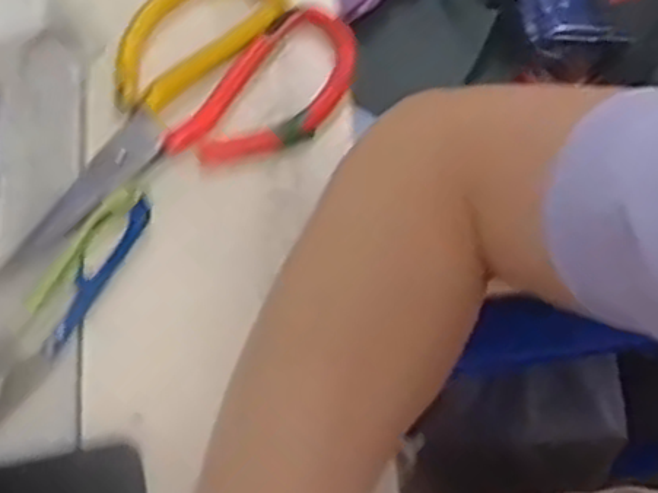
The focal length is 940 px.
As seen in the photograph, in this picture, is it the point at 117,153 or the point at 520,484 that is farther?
the point at 520,484

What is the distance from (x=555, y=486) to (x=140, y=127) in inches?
23.45

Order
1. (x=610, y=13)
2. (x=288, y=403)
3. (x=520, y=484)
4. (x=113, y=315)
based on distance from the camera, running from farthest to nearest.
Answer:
(x=520, y=484) > (x=610, y=13) > (x=113, y=315) > (x=288, y=403)

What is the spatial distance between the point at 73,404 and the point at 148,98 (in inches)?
5.59

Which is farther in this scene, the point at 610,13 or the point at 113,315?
the point at 610,13

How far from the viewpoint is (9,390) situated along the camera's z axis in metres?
0.375

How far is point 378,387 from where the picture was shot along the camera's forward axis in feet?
1.167

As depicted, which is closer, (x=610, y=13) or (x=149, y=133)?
(x=149, y=133)

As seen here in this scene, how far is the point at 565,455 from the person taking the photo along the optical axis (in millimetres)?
849

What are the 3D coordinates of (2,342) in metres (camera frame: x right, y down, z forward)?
(-0.134, 0.039, 0.384)

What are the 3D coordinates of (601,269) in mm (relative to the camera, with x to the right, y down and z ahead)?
(89, 7, 307)

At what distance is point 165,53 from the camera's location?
0.455 metres

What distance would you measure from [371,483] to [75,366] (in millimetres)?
129

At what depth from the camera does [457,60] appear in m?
0.717

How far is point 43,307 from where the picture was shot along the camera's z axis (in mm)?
390

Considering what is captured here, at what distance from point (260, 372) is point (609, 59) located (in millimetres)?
435

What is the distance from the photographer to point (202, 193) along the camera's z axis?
409mm

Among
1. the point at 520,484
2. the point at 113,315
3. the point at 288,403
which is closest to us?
the point at 288,403

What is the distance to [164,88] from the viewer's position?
43.1cm

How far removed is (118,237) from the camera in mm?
401

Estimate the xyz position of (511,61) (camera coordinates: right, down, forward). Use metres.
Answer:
(0.136, -0.138, 0.699)
